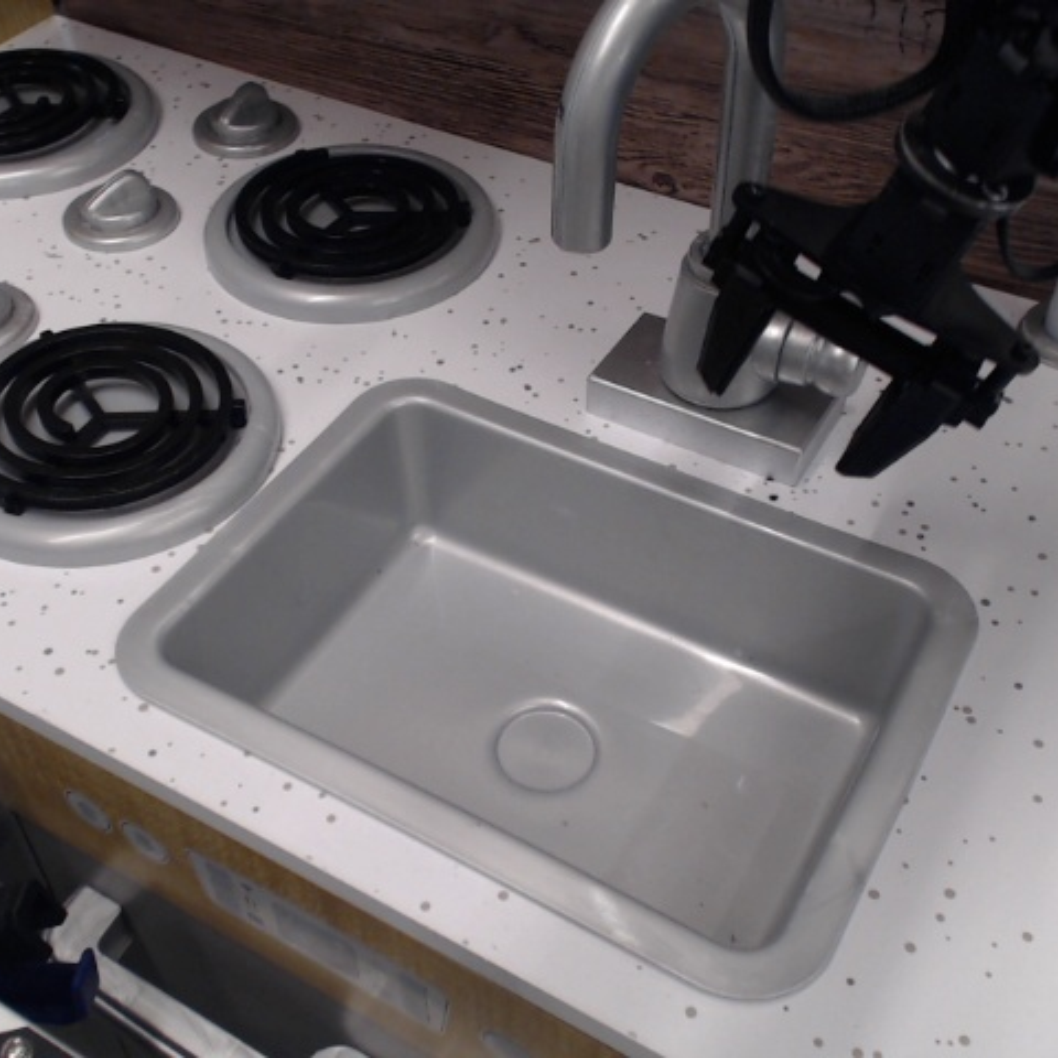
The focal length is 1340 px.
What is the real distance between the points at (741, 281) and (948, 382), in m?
0.069
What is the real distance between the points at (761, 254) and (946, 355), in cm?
6.3
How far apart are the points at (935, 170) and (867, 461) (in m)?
0.107
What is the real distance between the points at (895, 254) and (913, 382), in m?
0.042
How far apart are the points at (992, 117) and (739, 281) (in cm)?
9.0
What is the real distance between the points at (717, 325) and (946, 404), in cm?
7.4
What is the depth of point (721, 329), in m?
0.423
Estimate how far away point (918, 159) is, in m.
0.355
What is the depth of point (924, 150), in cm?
35.8
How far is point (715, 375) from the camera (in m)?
0.438
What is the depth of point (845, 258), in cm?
39.0
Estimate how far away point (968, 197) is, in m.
0.352
